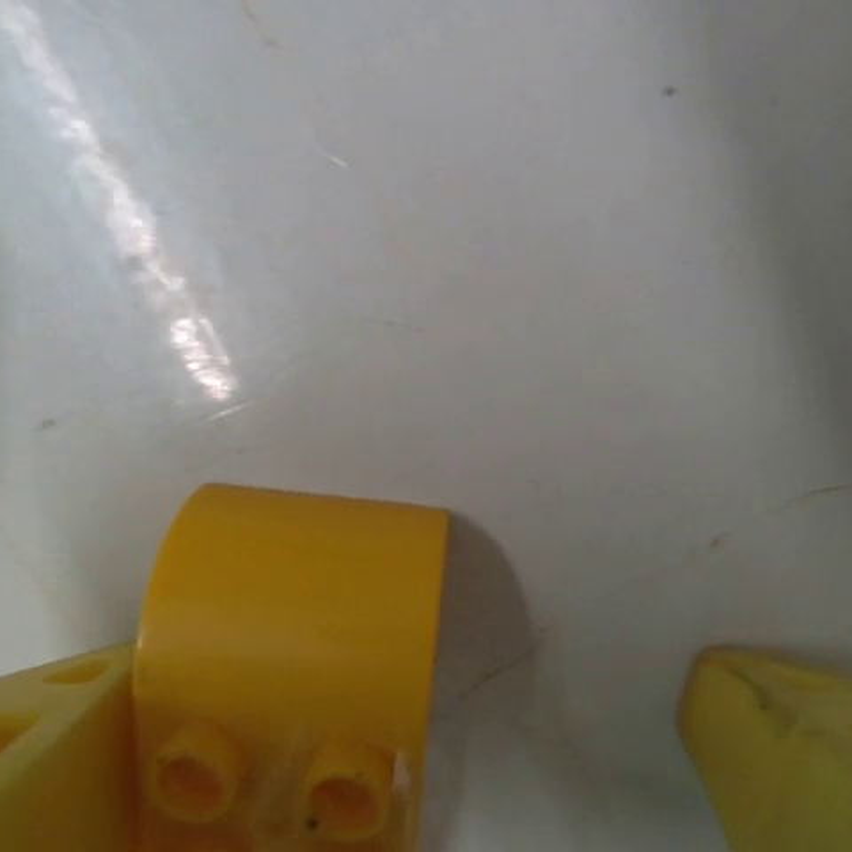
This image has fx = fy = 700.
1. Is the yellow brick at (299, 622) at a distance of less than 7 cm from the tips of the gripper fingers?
Yep
